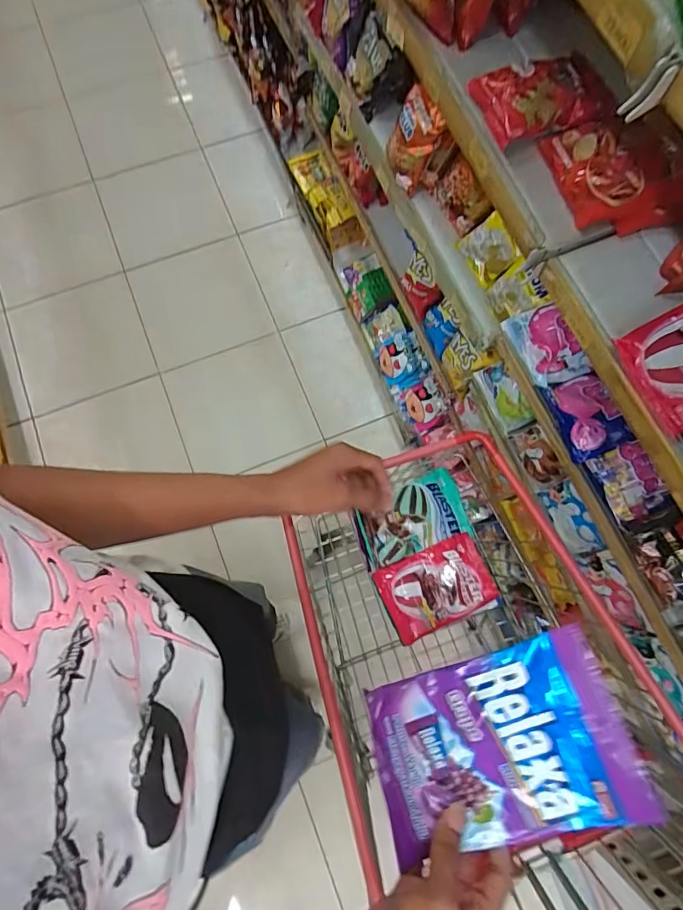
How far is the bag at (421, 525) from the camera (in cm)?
87.3
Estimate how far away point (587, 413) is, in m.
0.681
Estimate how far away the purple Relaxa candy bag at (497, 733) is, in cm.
38.1
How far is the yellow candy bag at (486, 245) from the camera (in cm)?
82.3
